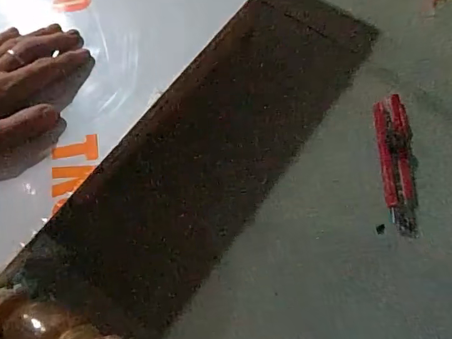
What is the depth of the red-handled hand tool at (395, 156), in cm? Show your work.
Edge pixels: (388, 96), (407, 236)
Real size parallel to the image plane ≈ 15.0 cm
Size in the image = sqrt((407 - 388)^2 + (236 - 96)^2) = 141 px
Focal length ≈ 430 px
Depth = focal length * real size / size in the image = 430 * 15.0 / 141 = 45.7 cm
